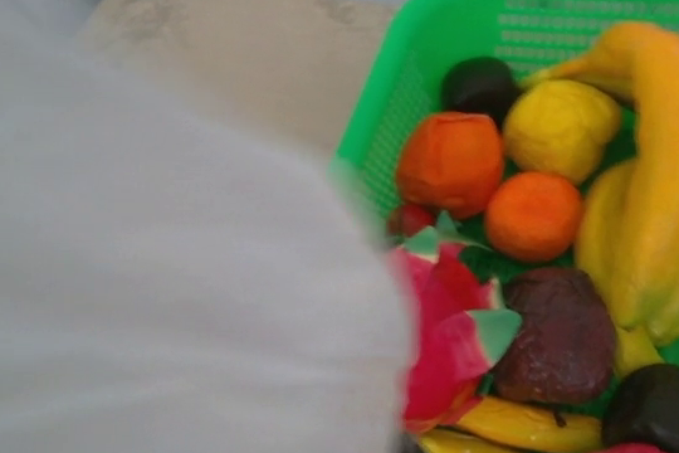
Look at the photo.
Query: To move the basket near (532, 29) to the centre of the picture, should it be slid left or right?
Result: left
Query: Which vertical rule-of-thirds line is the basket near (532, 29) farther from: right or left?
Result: left
